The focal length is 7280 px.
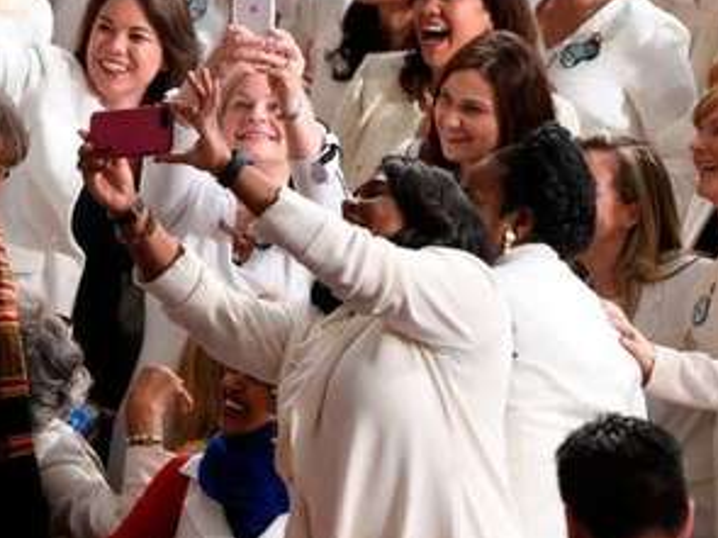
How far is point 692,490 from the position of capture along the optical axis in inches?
456

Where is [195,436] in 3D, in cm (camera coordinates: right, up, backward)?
(-25, -26, -1135)

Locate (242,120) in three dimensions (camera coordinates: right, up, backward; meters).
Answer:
(-0.19, 0.24, -11.59)

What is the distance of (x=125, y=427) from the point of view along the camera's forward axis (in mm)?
11516

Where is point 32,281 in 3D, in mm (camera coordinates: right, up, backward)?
(-575, -21, -12823)

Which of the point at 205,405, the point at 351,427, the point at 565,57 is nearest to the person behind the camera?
the point at 351,427

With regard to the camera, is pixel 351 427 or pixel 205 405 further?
pixel 205 405

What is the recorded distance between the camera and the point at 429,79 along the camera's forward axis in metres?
12.9

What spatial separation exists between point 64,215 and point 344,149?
52 cm

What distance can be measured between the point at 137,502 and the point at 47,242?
92.5 inches

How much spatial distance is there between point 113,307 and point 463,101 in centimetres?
117

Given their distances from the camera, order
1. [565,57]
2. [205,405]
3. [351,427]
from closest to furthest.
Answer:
[351,427], [205,405], [565,57]

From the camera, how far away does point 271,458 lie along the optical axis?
10.3 m

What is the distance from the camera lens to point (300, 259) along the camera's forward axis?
922cm

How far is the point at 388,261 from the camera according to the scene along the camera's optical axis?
915 centimetres

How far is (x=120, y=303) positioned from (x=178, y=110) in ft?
9.42

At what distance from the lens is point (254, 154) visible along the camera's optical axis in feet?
38.1

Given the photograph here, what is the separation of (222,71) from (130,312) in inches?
54.1

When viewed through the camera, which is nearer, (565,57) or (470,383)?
(470,383)

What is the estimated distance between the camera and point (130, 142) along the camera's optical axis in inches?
387

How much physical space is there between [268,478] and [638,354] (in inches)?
30.4

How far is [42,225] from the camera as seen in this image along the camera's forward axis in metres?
13.0

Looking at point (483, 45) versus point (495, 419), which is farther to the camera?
point (483, 45)
